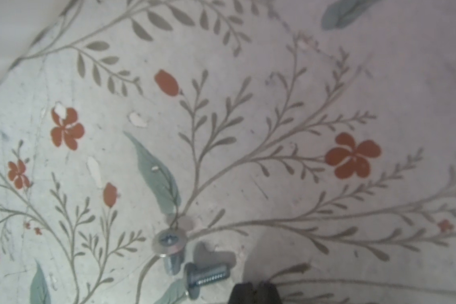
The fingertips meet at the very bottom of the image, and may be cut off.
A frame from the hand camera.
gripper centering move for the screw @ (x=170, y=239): Left 1.3 inches, up 0.5 inches.
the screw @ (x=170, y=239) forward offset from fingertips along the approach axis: 0.6 inches.
